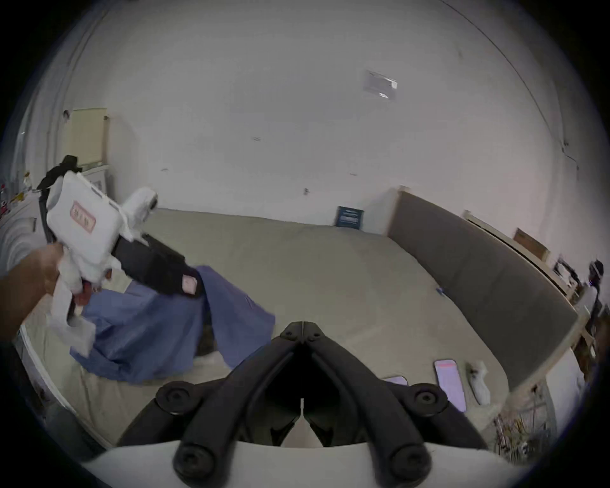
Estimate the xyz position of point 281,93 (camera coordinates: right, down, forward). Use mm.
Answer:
(-136, -856, 787)

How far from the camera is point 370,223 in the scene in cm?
118.3

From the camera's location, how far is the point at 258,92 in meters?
0.77

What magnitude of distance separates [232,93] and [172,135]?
471 mm

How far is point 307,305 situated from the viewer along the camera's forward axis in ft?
1.56

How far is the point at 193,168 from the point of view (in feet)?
3.05

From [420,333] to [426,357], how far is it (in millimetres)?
78

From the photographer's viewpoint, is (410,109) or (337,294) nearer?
(337,294)

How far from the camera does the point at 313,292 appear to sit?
0.53 m

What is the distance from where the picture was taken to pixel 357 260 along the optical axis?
735mm

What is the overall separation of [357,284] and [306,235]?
40.3 centimetres

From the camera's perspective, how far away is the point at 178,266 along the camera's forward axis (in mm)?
196

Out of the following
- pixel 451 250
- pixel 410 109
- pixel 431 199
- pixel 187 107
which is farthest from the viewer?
pixel 431 199

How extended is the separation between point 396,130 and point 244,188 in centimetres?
103.5

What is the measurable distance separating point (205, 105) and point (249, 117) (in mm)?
311

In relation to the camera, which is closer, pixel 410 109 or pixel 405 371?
pixel 405 371

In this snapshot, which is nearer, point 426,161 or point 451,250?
point 451,250

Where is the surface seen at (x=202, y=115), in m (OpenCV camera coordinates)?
(-0.621, -0.779, 0.790)

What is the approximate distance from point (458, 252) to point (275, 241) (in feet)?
2.51

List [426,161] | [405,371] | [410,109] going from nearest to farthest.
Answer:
[405,371]
[410,109]
[426,161]

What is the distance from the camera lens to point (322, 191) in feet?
3.50

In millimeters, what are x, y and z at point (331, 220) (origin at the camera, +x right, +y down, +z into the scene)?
(172, -157, 1156)

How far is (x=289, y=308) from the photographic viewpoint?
45.7cm
